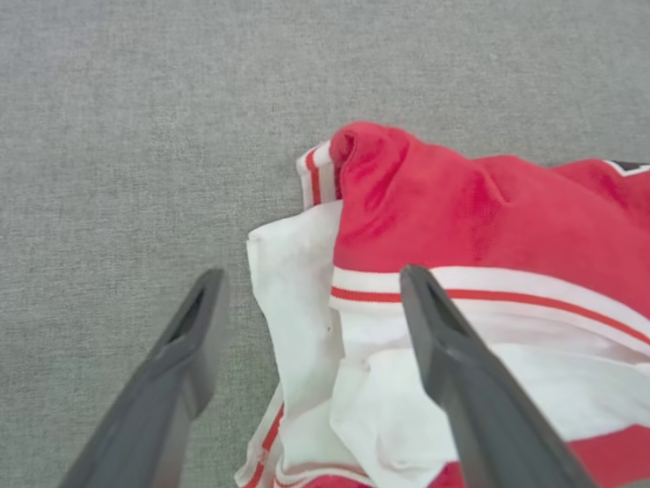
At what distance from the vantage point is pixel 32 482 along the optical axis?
0.162m

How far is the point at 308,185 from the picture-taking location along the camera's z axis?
18.7cm

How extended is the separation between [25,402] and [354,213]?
5.72 inches

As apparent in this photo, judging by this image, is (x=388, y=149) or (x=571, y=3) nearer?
(x=388, y=149)

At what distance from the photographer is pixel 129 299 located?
0.586 feet

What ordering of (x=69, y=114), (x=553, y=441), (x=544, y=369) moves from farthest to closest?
(x=69, y=114)
(x=544, y=369)
(x=553, y=441)

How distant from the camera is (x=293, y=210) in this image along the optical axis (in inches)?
7.57

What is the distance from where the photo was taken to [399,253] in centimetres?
15.1

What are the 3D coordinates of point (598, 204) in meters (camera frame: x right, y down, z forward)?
(0.107, -0.015, 0.170)

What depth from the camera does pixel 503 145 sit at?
0.211 m

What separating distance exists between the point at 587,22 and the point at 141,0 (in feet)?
0.828

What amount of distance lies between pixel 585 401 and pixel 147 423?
0.138 meters

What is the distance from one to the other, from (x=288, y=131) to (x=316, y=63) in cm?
4.3

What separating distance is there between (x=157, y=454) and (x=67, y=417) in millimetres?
129

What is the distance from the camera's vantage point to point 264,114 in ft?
0.673

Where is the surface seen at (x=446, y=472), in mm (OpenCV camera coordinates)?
(43, 81, 160)

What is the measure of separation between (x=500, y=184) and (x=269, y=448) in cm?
13.1

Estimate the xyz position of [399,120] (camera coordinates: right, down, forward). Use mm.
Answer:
(37, -61, 210)

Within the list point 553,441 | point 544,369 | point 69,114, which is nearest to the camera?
point 553,441

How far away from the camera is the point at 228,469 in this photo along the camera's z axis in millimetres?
170

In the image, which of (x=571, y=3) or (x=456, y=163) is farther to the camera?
(x=571, y=3)

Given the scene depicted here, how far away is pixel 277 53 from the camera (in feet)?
0.709

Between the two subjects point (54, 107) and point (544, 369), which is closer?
point (544, 369)
